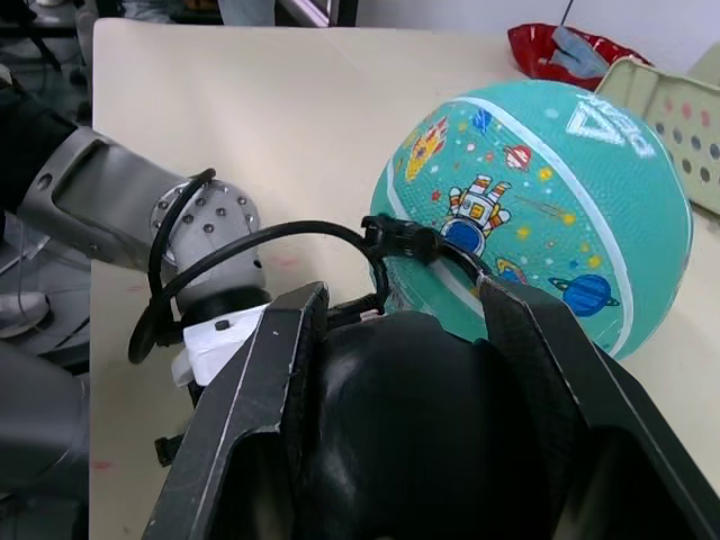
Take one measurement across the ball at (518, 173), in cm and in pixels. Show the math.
True size ≈ 14.2 cm
Opposite edges: (425, 118), (683, 271)
Size in the image = √((683 - 425)² + (271 - 118)²) = 300 px
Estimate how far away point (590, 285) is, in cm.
17.9
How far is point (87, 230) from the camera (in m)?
0.23
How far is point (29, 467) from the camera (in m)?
0.36
